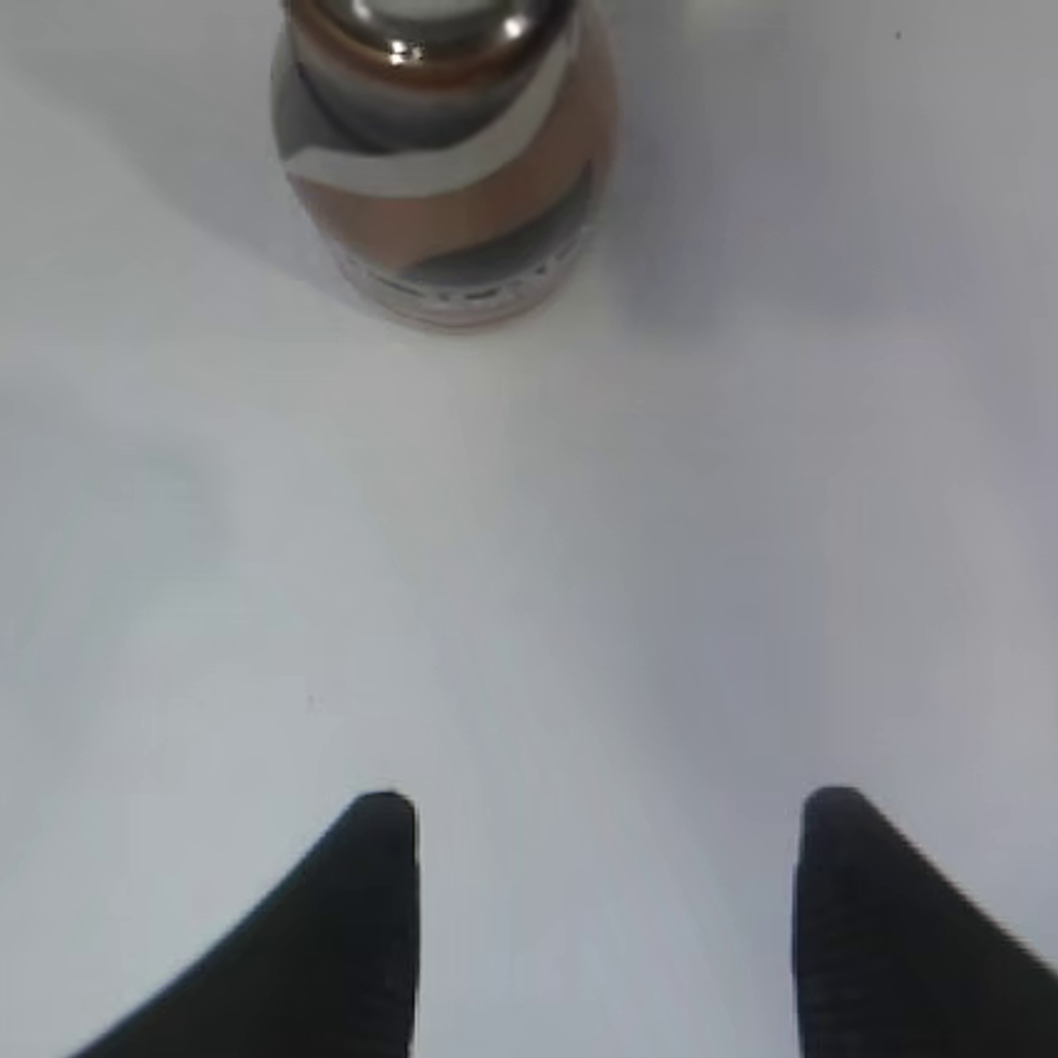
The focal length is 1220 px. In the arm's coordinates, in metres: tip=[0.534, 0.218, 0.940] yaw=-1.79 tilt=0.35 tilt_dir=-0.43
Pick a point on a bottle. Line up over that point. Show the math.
Bottle: at (443, 125)
Where the gripper would land: (546, 669)
Gap right in the picture ≈ -0.018 m
Gap up in the picture ≈ 0.089 m
Picture right, in the arm's axes = (cos(yaw), sin(yaw)) = (cos(-1.79), sin(-1.79)) = (-0.217, -0.976)
Picture up, in the arm's axes = (-sin(yaw), cos(yaw)) = (0.976, -0.217)
Move = gap right * picture right + gap up * picture up = -0.018 * (-0.217, -0.976) + 0.089 * (0.976, -0.217) = (0.091, -0.002) m
Target = tip + move = (0.534, 0.218) + (0.091, -0.002) = (0.625, 0.216) m
Distance to move = sqrt(0.091^2 + (-0.002)^2) = 0.091 m
Lined up before moving (within 0.02 m)? 0.091 >= 0.02, so no
